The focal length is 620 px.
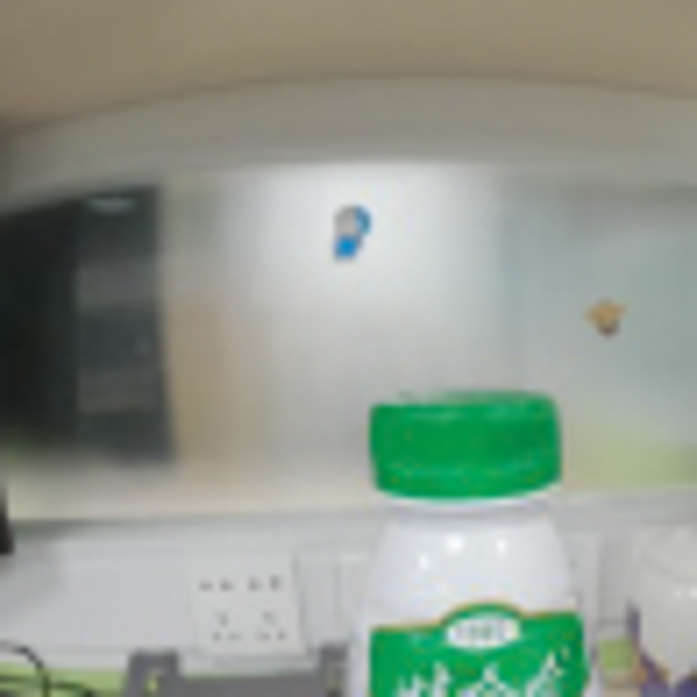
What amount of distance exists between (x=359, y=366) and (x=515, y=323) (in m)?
0.12

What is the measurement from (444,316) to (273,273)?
13.0 cm

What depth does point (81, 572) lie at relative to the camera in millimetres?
442

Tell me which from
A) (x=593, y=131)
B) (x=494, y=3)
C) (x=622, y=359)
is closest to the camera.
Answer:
(x=494, y=3)

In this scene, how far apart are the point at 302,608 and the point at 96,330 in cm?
26.4

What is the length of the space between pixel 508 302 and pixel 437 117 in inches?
5.87

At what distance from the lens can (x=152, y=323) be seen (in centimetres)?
45.9

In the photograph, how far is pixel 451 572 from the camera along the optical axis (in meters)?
0.09

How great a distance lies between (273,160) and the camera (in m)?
0.44

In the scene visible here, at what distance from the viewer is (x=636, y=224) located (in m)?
0.45

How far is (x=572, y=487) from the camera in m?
0.47

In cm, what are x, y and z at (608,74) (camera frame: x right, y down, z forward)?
(17.7, -21.1, 39.9)

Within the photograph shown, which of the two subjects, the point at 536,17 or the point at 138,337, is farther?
the point at 138,337

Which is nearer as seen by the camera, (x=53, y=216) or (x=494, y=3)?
(x=494, y=3)

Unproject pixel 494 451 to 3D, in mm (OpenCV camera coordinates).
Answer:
(23, 16, 95)

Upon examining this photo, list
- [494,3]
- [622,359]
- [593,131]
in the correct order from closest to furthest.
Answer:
[494,3]
[593,131]
[622,359]

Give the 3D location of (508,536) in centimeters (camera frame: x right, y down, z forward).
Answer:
(2.6, 3.1, 9.6)

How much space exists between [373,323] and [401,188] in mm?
102

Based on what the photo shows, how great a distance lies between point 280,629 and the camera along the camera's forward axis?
42.7 centimetres

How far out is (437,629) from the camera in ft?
0.30

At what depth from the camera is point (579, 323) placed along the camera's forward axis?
1.493ft

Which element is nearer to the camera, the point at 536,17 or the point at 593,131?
the point at 536,17

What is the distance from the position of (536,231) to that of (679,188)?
13.0 cm
